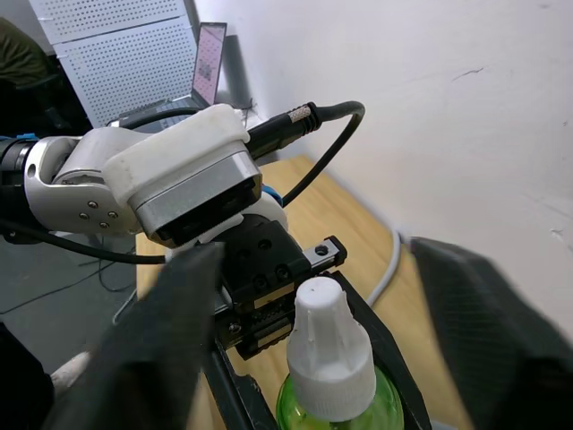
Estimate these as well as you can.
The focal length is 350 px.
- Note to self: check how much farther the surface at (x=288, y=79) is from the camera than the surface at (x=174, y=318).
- The surface at (x=288, y=79) is 22.0 in farther back.
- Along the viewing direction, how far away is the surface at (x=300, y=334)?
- Roughly 3.8 in from the viewpoint.
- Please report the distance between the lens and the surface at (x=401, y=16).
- Approximately 11.6 in.
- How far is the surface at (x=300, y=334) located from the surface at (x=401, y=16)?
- approx 11.7 in
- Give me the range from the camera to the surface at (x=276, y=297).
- Estimated at 5.2 in.
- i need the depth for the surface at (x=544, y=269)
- It's roughly 9.7 in from the lens.
